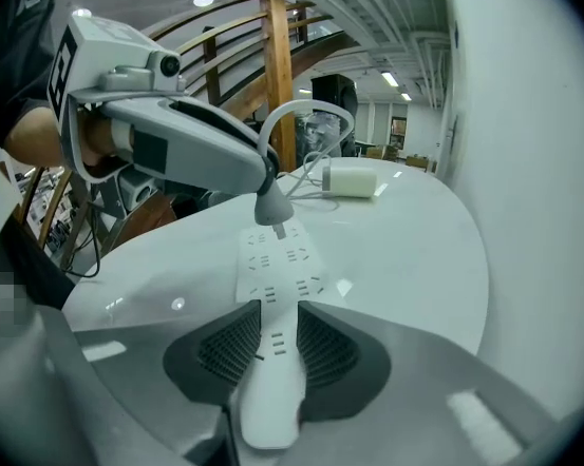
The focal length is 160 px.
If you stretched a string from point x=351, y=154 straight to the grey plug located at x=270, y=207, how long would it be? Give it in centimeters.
286.4 cm

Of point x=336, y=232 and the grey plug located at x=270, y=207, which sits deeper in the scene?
point x=336, y=232

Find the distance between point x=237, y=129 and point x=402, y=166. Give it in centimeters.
80.3 cm

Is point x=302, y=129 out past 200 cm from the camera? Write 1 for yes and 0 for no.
0

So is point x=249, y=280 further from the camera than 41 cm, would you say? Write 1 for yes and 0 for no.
0

